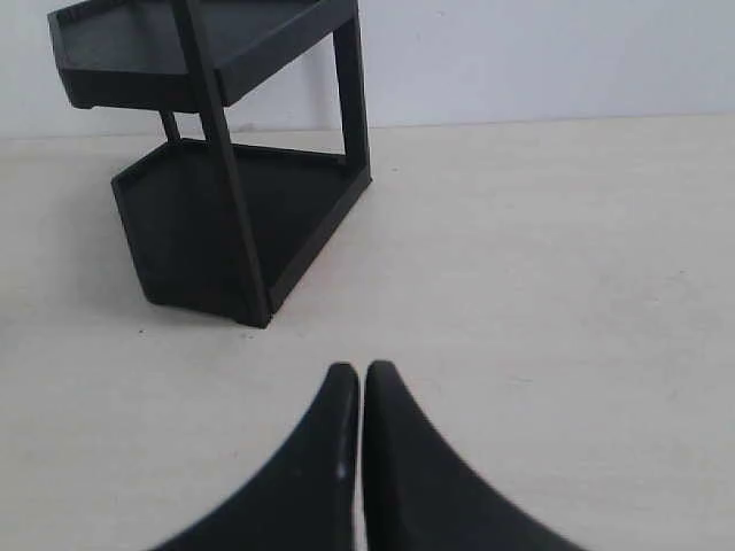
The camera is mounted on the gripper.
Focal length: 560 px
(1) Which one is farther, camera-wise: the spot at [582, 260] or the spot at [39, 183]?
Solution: The spot at [39, 183].
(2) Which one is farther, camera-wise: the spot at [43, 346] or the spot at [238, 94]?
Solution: The spot at [43, 346].
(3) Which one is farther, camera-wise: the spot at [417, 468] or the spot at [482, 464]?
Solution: The spot at [482, 464].
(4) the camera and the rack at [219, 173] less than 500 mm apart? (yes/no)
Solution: Yes.
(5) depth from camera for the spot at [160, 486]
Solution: ~305 mm.
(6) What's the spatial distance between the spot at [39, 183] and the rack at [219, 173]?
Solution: ~393 mm.
